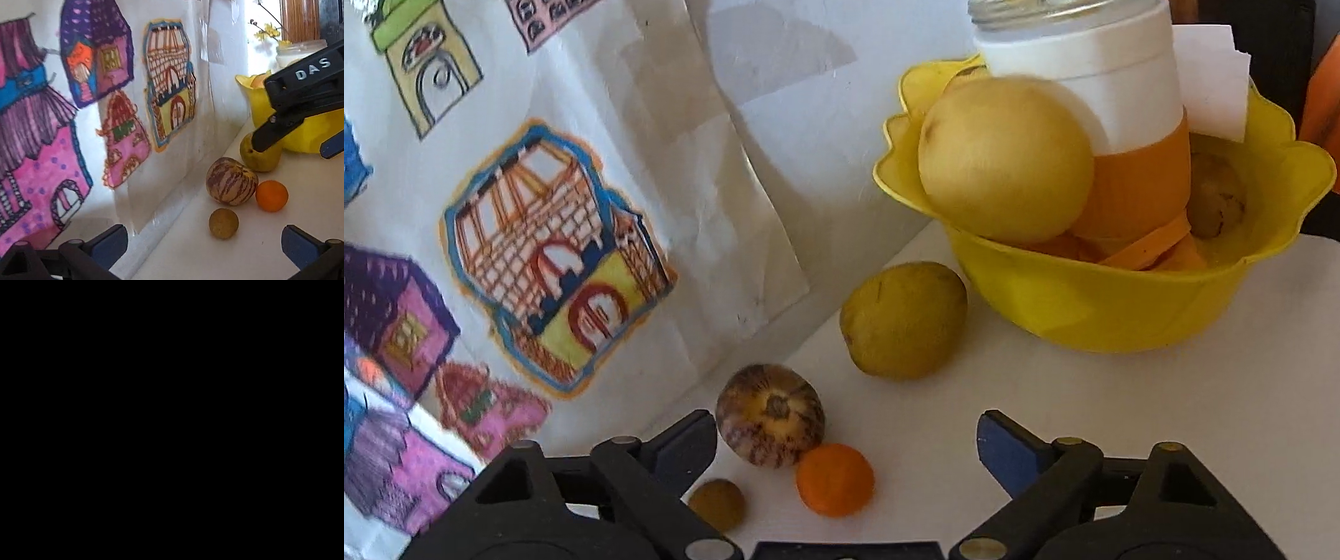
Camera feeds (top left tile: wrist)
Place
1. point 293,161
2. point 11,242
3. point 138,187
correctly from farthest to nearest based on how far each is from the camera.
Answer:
1. point 293,161
2. point 138,187
3. point 11,242

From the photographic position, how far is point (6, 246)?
87 mm

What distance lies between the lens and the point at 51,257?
81 mm

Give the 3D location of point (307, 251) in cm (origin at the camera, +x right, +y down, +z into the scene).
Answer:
(6.0, 4.9, 9.1)

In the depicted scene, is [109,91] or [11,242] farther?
[109,91]

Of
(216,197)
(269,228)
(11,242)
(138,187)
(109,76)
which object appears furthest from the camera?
(216,197)

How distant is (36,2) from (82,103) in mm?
60

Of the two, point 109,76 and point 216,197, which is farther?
point 216,197

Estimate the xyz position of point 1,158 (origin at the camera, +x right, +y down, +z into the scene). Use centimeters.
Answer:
(-7.5, 0.6, 8.8)

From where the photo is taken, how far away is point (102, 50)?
133 mm

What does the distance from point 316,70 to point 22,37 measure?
0.144m

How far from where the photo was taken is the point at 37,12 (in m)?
0.092

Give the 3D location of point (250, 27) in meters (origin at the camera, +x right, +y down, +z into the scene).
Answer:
(0.123, -0.192, 0.366)

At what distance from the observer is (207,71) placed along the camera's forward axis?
27.8cm

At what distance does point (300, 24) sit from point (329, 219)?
0.360 m

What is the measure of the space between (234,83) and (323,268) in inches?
13.40

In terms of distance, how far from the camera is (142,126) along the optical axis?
17.0cm

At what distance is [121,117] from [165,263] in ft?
0.393

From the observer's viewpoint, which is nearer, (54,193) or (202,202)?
(54,193)

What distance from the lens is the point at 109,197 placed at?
5.62 inches

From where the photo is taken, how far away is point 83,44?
120mm

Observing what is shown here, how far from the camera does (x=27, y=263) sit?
0.070 m

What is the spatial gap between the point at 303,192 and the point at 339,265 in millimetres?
203
